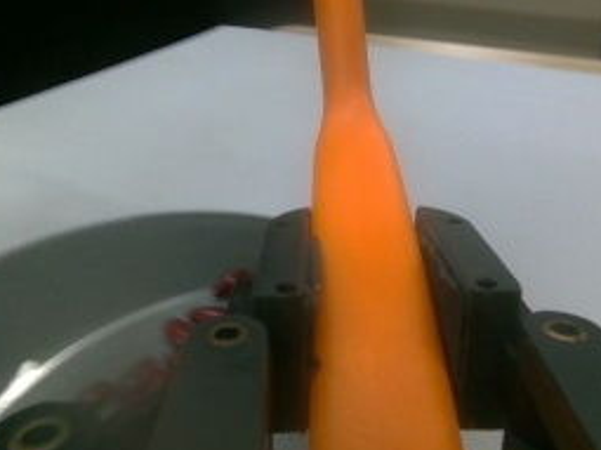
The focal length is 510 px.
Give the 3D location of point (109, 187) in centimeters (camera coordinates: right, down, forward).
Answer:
(-10.6, -2.1, 29.0)

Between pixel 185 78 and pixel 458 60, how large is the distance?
0.226 m

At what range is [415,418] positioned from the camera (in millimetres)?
73

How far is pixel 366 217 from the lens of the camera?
107 mm

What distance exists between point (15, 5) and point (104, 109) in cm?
42.2

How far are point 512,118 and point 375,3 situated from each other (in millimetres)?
1345

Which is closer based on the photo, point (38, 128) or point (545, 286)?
point (545, 286)

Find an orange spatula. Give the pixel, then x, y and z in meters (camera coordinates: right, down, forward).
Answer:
[373, 293], at (0.013, 0.012, 0.089)

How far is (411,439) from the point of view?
0.070 meters

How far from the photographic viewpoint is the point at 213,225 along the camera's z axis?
19.7 cm

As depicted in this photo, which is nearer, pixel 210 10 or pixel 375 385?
pixel 375 385

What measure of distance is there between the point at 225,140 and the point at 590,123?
0.724 ft

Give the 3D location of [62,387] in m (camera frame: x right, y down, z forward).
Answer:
(-0.080, 0.055, 0.174)

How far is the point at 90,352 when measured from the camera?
0.185 metres

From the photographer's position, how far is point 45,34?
2.365 feet

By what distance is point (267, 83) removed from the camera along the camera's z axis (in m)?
0.406

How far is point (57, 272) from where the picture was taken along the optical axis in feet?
0.604

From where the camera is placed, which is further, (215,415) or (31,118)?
(31,118)
